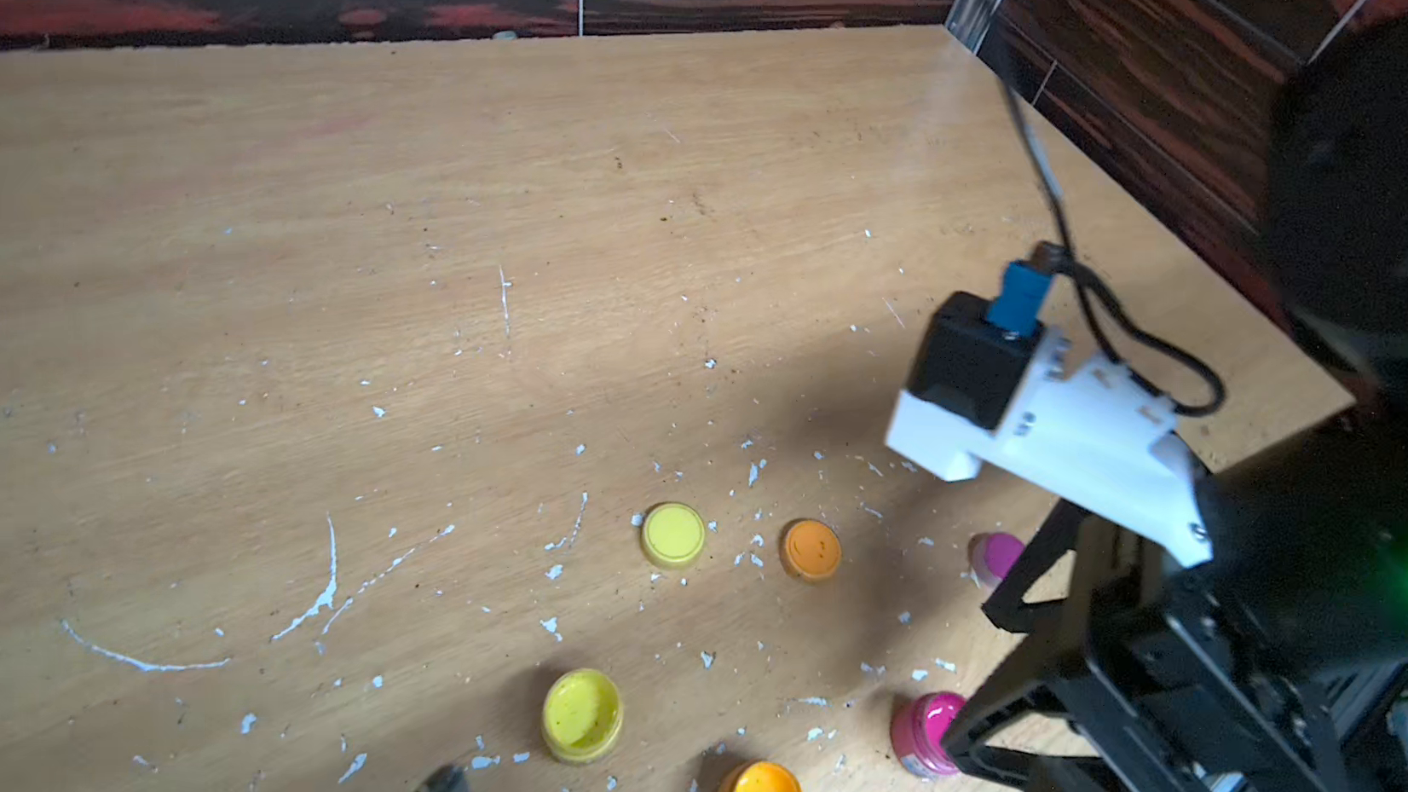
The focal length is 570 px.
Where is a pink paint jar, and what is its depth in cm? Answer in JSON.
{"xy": [930, 713], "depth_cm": 26.1}
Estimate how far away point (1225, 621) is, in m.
0.153
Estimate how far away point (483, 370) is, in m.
0.333
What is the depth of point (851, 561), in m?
0.325
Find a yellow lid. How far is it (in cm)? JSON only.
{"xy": [674, 528], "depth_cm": 30.1}
